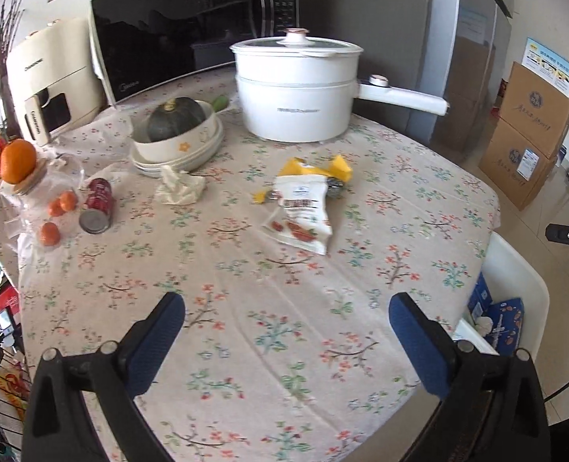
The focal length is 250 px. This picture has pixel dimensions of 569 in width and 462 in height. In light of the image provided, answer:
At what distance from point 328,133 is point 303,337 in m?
0.34

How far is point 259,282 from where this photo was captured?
0.832 ft

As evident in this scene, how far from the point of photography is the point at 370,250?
0.27 m

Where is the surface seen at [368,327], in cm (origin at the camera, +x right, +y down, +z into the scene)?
(8.1, 9.5, 21.6)

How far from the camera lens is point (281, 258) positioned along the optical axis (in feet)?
0.90

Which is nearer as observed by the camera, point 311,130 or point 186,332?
point 186,332

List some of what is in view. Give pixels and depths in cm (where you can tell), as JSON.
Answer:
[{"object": "stacked bowls", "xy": [177, 143], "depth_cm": 32.2}, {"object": "table", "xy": [281, 294], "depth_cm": 24.5}, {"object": "white electric pot", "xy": [297, 91], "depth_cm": 32.8}, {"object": "microwave", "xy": [177, 28]}]

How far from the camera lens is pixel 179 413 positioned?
0.530 feet

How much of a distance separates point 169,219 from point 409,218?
33.0cm

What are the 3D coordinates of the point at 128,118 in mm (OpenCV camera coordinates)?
(-333, -237, 400)

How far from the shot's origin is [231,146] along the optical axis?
417mm

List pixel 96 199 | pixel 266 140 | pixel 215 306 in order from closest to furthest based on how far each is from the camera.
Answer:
pixel 215 306
pixel 96 199
pixel 266 140

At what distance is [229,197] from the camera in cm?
33.3

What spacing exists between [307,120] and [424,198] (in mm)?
224

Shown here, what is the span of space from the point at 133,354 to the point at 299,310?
18.6 centimetres

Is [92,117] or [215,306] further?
[92,117]

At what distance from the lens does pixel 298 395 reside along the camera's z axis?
178 millimetres

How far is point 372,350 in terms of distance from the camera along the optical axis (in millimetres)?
200
